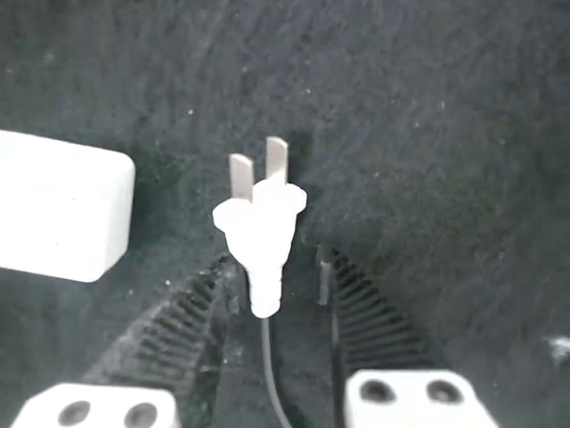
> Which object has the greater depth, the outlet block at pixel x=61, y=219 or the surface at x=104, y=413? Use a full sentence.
In terms of distance to the camera, between the outlet block at pixel x=61, y=219 and the surface at x=104, y=413 the larger belongs to the outlet block at pixel x=61, y=219.
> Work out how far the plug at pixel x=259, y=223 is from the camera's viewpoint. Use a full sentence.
The estimated depth of the plug at pixel x=259, y=223 from the camera is 10.6 centimeters.
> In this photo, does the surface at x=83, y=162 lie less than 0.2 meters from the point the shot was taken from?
Yes
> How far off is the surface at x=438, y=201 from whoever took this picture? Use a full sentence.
Looking through the camera, the surface at x=438, y=201 is about 11.4 centimeters away.
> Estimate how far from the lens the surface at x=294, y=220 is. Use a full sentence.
The camera sees the surface at x=294, y=220 at a depth of 11.0 centimeters.
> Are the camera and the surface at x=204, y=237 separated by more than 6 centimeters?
Yes
